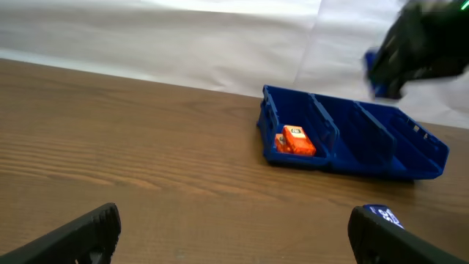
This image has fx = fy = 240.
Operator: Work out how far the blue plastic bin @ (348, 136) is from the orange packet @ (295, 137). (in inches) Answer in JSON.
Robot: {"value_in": 6.4}
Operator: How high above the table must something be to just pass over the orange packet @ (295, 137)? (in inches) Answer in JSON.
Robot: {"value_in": 2.0}
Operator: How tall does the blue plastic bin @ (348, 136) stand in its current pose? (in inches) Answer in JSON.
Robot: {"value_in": 3.3}
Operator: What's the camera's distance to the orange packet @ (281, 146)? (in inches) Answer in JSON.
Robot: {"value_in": 15.7}
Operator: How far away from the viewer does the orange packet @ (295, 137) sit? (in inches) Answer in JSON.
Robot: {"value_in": 15.4}
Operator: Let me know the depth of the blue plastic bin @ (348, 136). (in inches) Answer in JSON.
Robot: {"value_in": 19.0}
